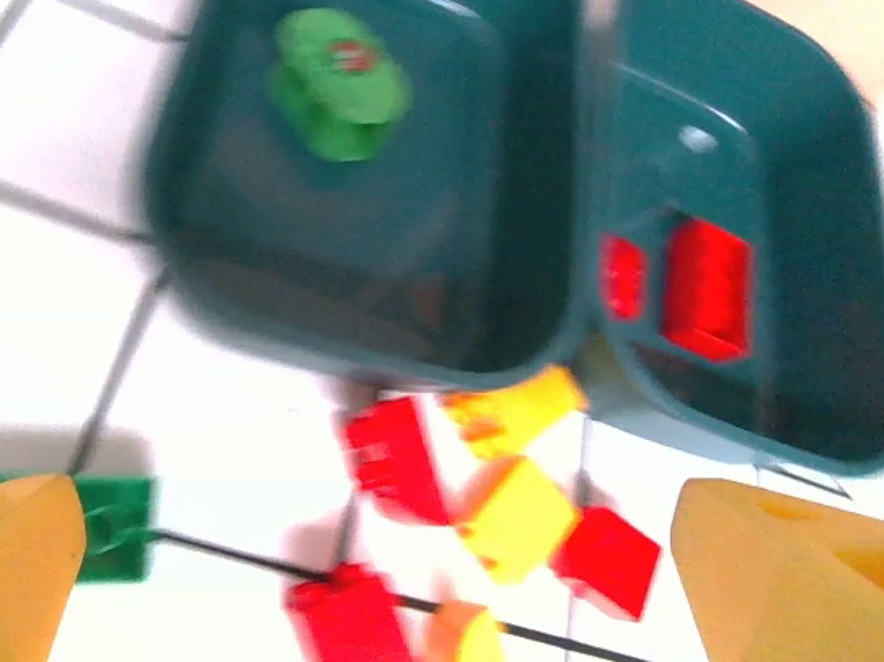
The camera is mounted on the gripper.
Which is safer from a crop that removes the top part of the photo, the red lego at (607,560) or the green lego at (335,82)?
the red lego

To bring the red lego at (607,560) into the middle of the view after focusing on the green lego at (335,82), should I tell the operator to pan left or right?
right

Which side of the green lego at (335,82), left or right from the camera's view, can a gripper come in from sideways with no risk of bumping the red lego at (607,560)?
left

